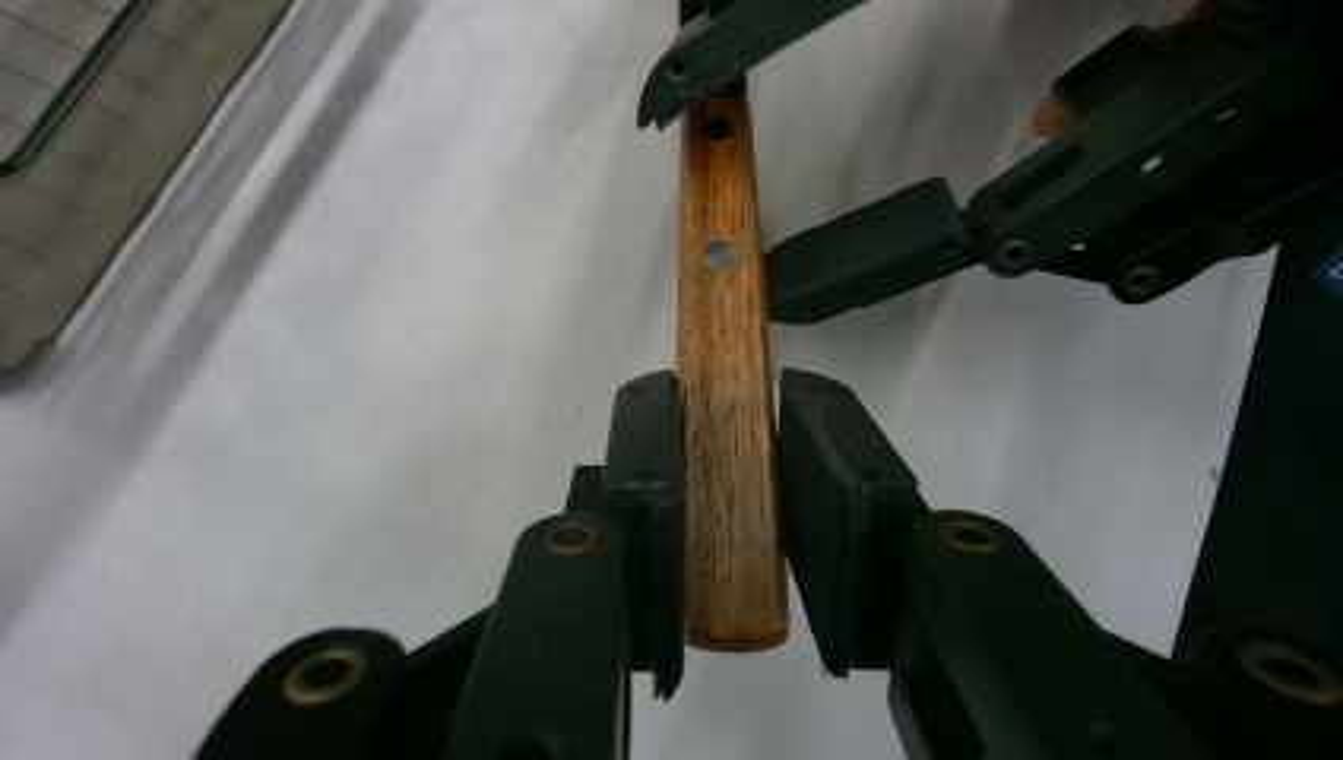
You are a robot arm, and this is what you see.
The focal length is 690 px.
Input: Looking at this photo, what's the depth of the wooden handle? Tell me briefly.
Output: The depth of the wooden handle is 0.083 metres.
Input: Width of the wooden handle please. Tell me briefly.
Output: For the wooden handle, the width is 0.012 metres.
